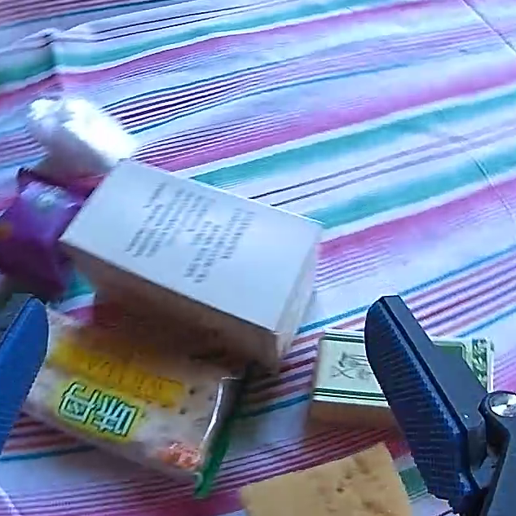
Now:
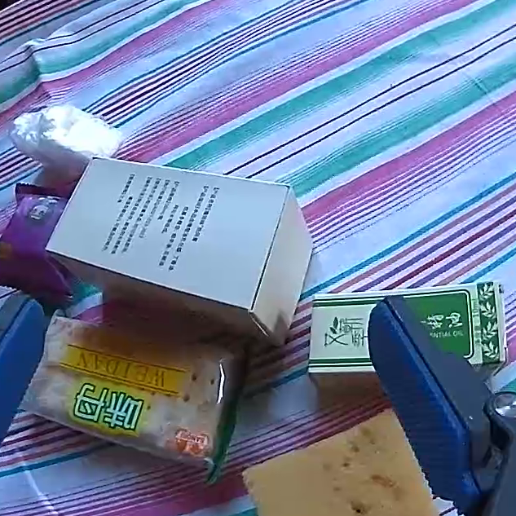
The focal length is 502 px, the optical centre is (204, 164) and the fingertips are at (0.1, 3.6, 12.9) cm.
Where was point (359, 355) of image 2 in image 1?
[364, 388]
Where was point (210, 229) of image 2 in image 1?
[243, 249]
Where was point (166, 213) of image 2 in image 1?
[197, 227]
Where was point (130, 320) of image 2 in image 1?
[125, 325]
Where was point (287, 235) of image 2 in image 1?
[309, 268]
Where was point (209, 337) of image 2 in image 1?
[206, 354]
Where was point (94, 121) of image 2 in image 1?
[112, 122]
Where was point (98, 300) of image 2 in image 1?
[91, 300]
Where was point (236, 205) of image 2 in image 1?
[269, 231]
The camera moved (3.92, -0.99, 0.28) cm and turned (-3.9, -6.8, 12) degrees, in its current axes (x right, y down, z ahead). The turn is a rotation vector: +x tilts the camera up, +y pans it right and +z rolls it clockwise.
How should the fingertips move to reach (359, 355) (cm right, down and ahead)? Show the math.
In image 1: (364, 388)
Lens distortion: too large to triangulate
Depth by eye ≈ 15.9 cm
Right of the camera ≈ 5.4 cm
Down from the camera ≈ 6.6 cm
Offset = (right, down, depth) - fingertips = (5.4, 6.6, 15.9) - (0.1, 3.6, 12.9) = (5.3, 3.0, 3.0) cm
Between the fingers? no
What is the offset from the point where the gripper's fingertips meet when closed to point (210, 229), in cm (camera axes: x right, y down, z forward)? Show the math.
In image 1: (243, 249)
Lens distortion: small
With the camera's turn undone = (243, 249) rotated by (3.9, 6.8, -12) degrees = (316, 199)
Shift in x = 316 - 210 = 106 px
Pixels from centre = 316 - 204 = 112 px
Depth = (focal length × move right - pixels from centre × move ahead) / shift = (502 × 3.92 - 112 × 0.28) / 106 = (1967.84 - 31.36) / 106 = 1936.48 / 106 = 18.3 cm
Right of the camera = (x - centre x) × depth / focal length = (210 - 204) × 18.3 / 502 = 0.2 cm
Down from the camera = (y - centre y) × depth / focal length = (229 - 164) × 18.3 / 502 = 2.4 cm
Offset = (right, down, depth) - fingertips = (0.2, 2.4, 18.3) - (0.1, 3.6, 12.9) = (0.1, -1.2, 5.4) cm
Between the fingers? no
